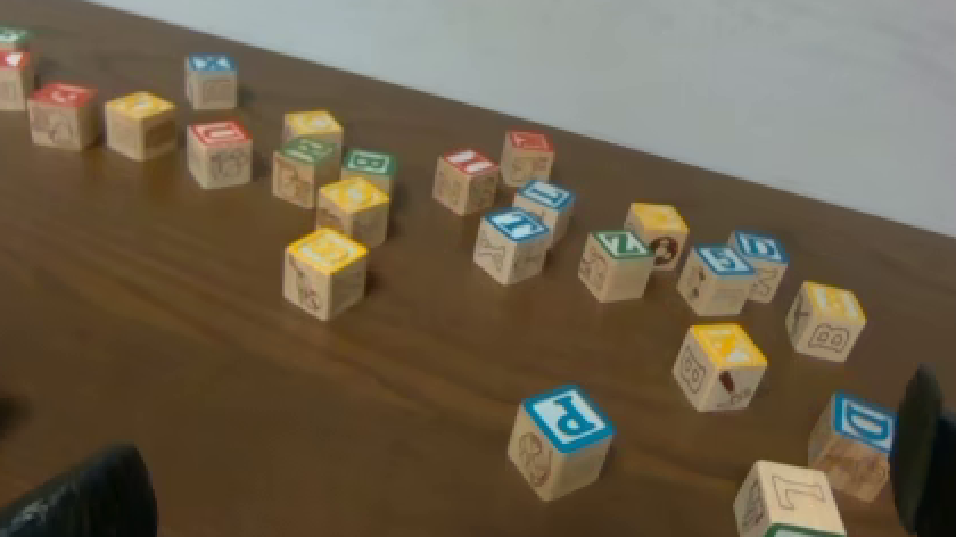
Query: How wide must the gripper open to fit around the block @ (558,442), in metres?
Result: It's about 0.041 m across.
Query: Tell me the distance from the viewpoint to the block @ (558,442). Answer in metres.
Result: Around 0.285 m.
